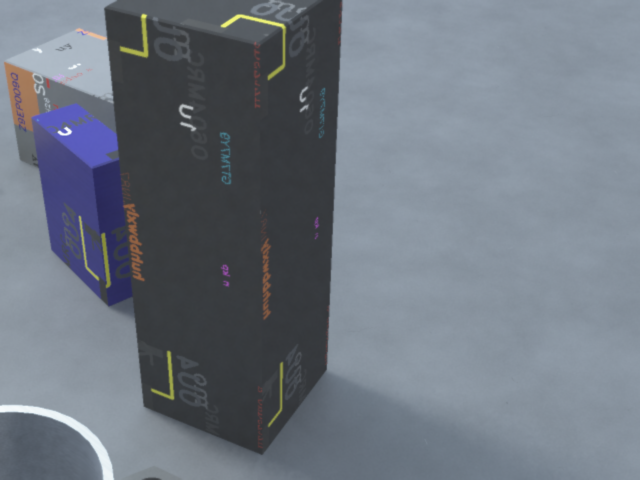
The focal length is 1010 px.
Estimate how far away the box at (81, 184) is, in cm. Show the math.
Physical size ~ 10.4 cm
Endpoints: (70, 105), (99, 297)
Apparent size = sqrt((99 - 70)**2 + (297 - 105)**2) = 194 px
Depth = focal length * physical size / apparent size = 1010 * 10.4 / 194 = 54.1 cm
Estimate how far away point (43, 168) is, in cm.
54.6
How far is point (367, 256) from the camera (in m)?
0.59
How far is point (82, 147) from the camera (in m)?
0.51
